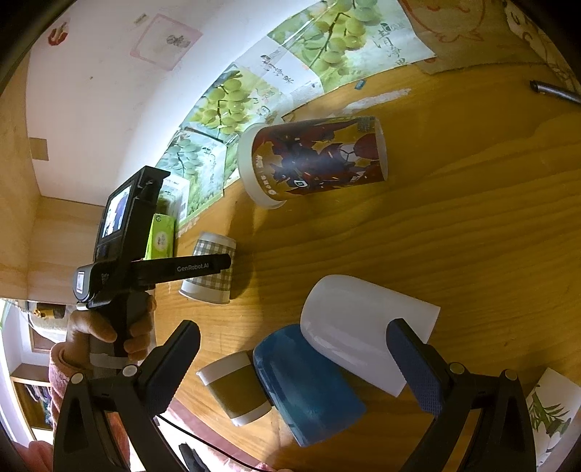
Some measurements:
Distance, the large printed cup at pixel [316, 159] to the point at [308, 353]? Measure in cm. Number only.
14.8
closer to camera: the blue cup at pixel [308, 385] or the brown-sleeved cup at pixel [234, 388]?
blue cup
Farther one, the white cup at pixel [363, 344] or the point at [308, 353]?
point at [308, 353]
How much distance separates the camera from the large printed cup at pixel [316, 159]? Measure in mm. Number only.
155
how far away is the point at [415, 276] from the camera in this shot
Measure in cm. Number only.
15.6
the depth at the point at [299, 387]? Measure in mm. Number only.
150
